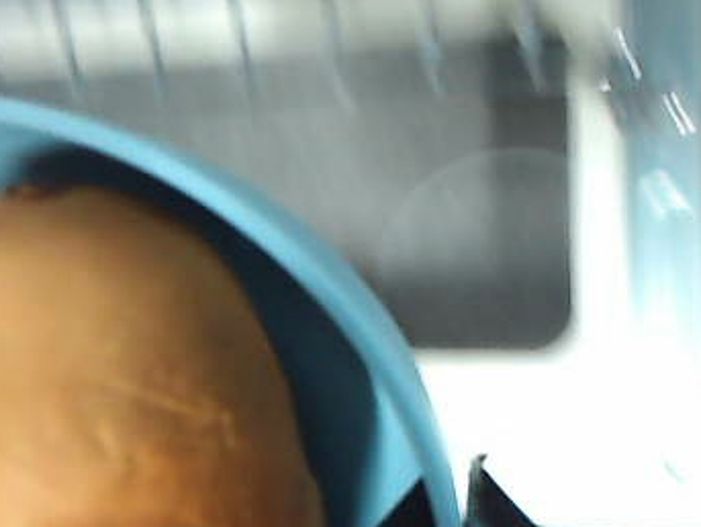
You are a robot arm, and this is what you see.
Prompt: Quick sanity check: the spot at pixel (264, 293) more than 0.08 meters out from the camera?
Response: Yes.

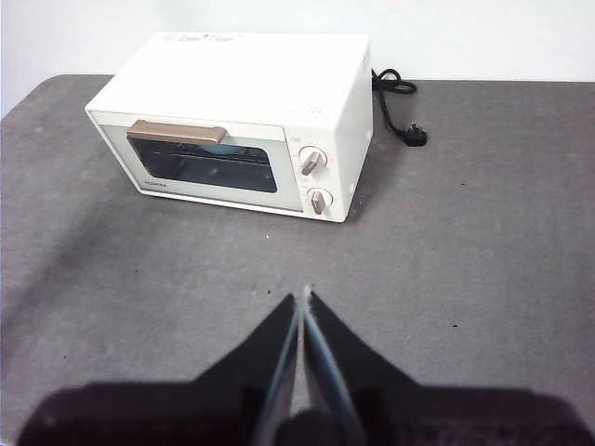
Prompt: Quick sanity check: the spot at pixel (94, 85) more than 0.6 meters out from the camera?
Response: Yes.

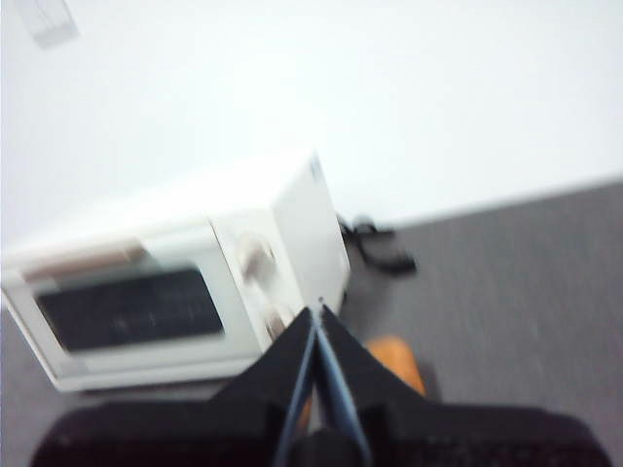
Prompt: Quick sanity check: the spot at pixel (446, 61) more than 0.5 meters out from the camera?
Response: Yes.

